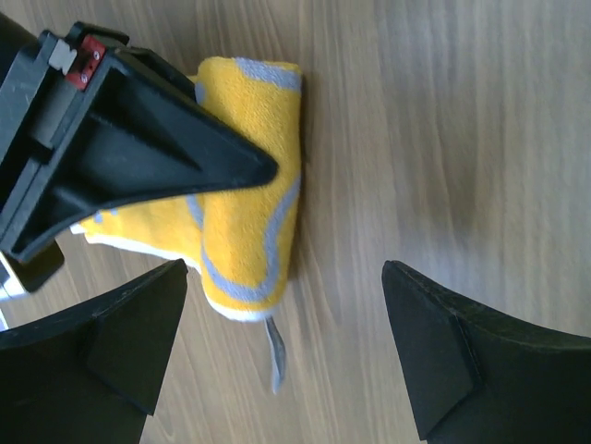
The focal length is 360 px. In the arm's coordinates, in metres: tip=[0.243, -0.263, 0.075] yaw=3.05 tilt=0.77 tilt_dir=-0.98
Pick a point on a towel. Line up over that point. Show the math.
Towel: pixel (233, 235)
Where the gripper would land: (343, 228)
Error right in the image ≈ -0.039 m
Error up in the image ≈ 0.002 m
Image right, in the arm's axes = (cos(yaw), sin(yaw)) = (cos(3.05), sin(3.05)) = (-0.996, 0.091)
Image up, in the arm's axes = (-sin(yaw), cos(yaw)) = (-0.091, -0.996)
Move = error right × image right + error up × image up = -0.039 × (-0.996, 0.091) + 0.002 × (-0.091, -0.996) = (0.039, -0.006) m
New position = tip + move = (0.243, -0.263) + (0.039, -0.006) = (0.282, -0.269) m
Length of the move = √(0.039² + (-0.006)²) = 0.039 m
Lined up before the move (within 0.02 m)? 0.039 ≥ 0.02, so no
